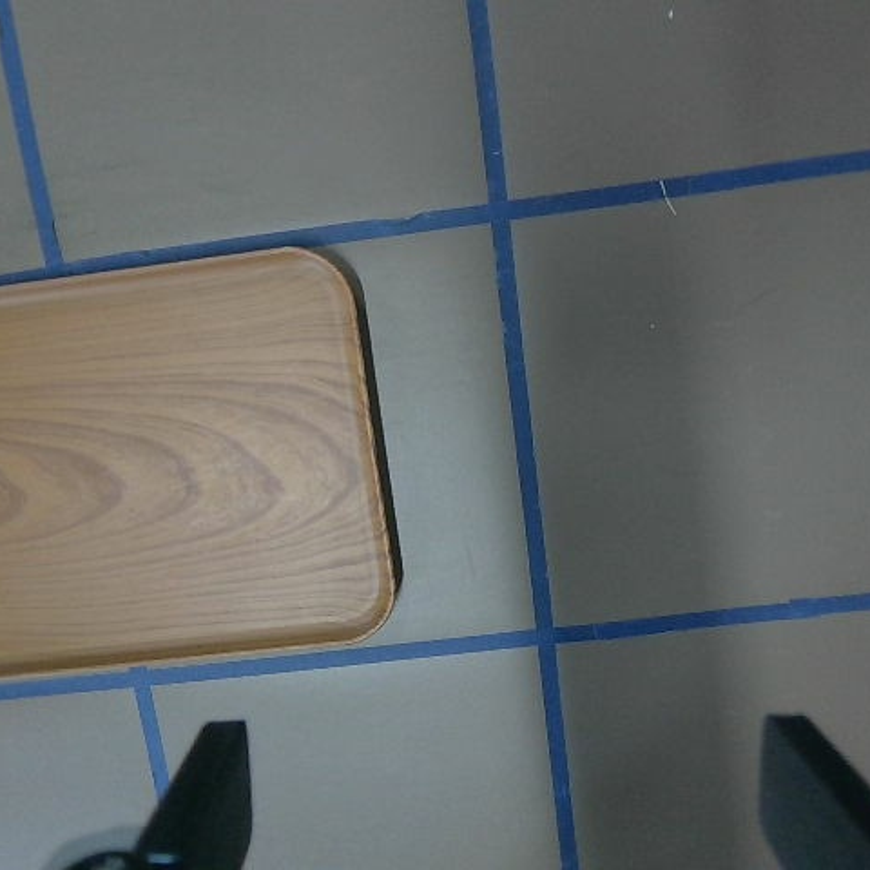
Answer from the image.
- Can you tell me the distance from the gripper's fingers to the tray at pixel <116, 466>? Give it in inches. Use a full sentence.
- The tray at pixel <116, 466> is located 14.6 inches from the end effector's fingertips.
